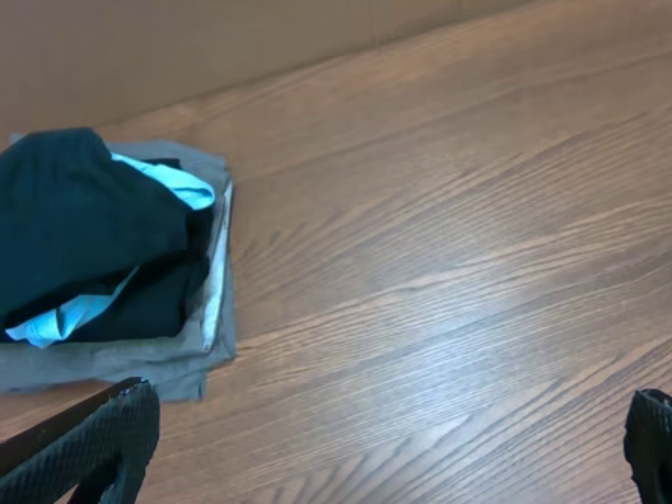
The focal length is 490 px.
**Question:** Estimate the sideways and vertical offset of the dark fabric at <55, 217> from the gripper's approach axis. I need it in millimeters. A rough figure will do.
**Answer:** Left 295 mm, down 102 mm.

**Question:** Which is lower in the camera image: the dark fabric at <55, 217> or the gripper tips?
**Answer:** The gripper tips.

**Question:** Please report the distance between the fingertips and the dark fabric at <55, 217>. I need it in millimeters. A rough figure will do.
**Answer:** 442 mm.

